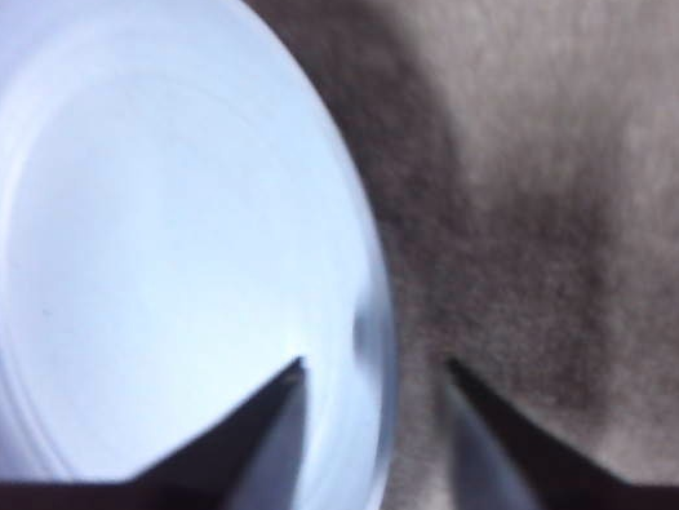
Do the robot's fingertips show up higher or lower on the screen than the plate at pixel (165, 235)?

lower

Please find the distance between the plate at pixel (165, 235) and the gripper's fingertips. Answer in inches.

approx 3.4 inches

